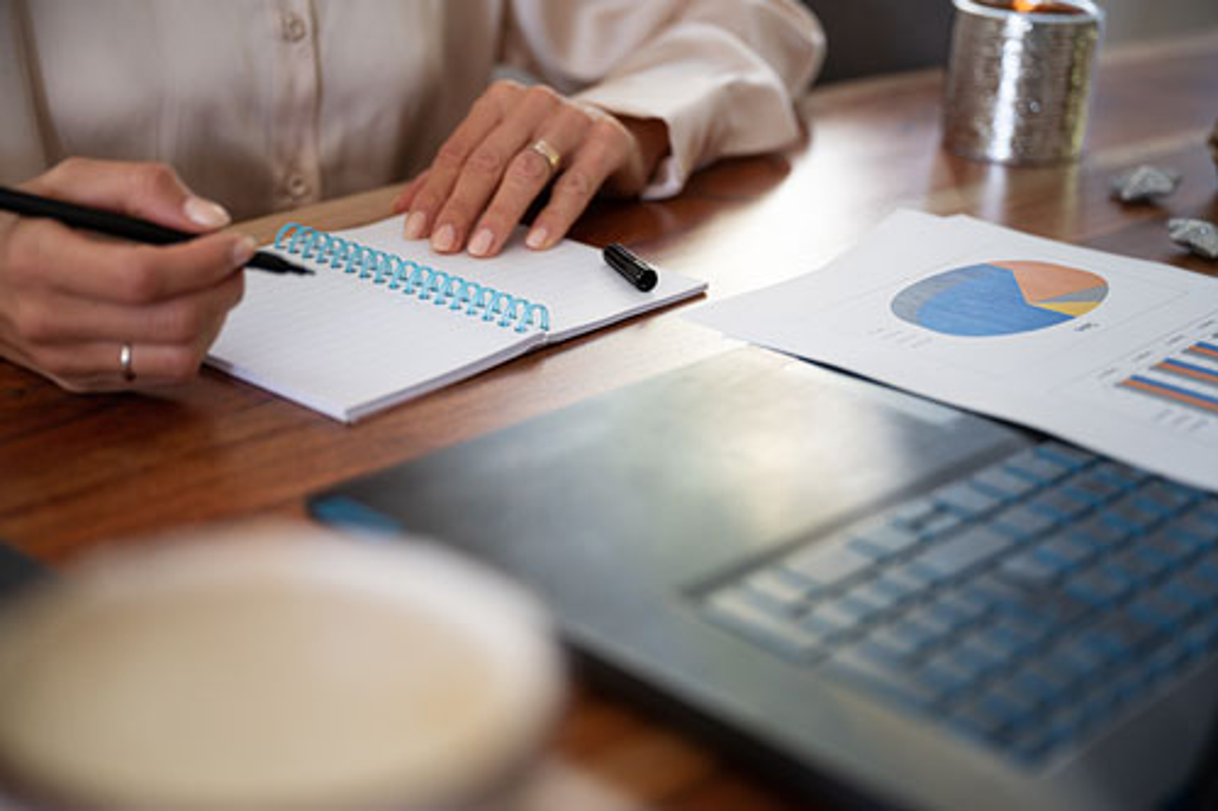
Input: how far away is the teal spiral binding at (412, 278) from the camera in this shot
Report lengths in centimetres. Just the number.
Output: 91.3
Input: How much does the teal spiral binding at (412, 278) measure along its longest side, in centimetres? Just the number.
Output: 13.5
